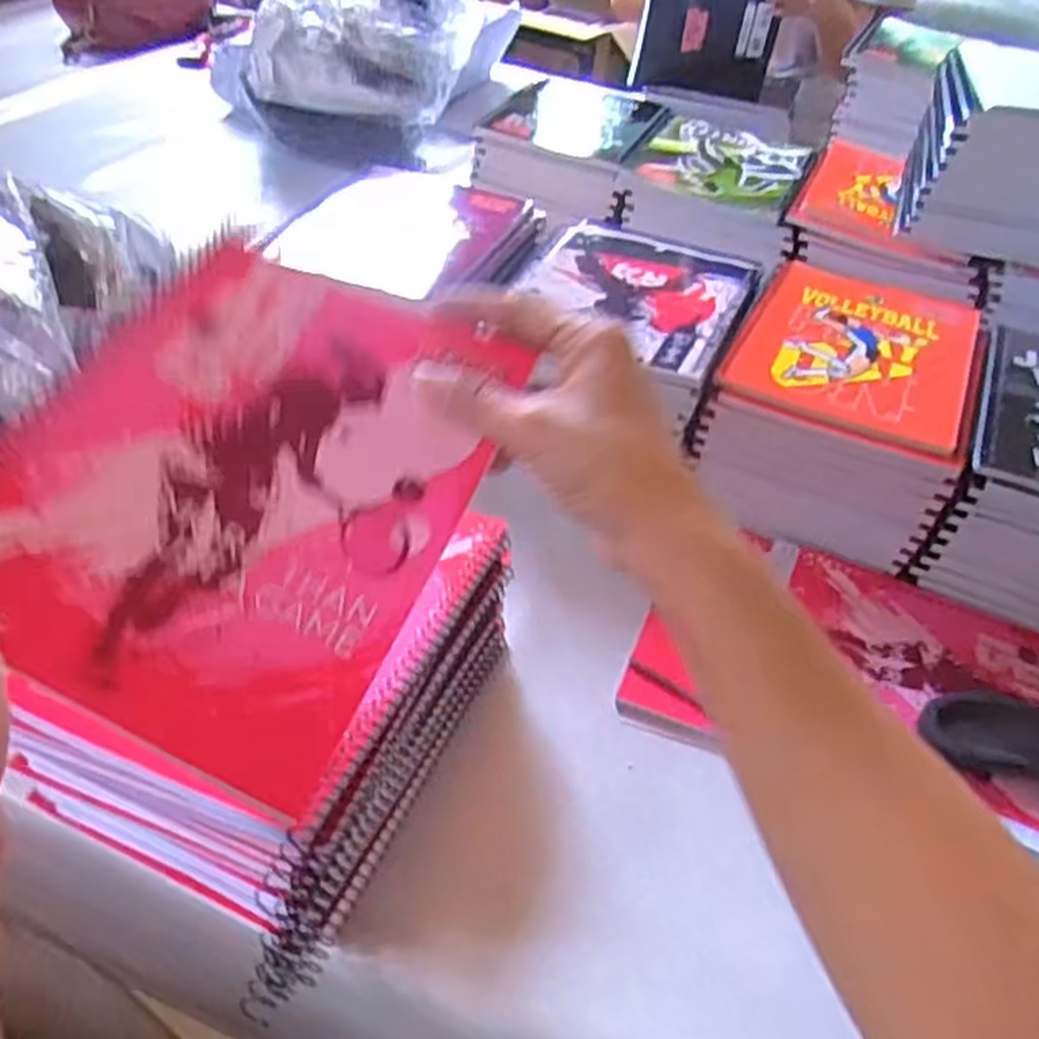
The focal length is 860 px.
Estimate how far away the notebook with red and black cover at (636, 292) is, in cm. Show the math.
Endpoints: (529, 263), (710, 365)
True size: about 14.8 cm
Size in the image = sqrt((710 - 529)^2 + (365 - 263)^2) = 208 px
Depth = focal length * true size / size in the image = 860 * 14.8 / 208 = 61.2 cm
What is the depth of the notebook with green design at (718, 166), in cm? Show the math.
Endpoints: (640, 145), (798, 189)
True size: about 15.9 cm
Size in the image = sqrt((798 - 640)^2 + (189 - 145)^2) = 164 px
Depth = focal length * true size / size in the image = 860 * 15.9 / 164 = 83.4 cm
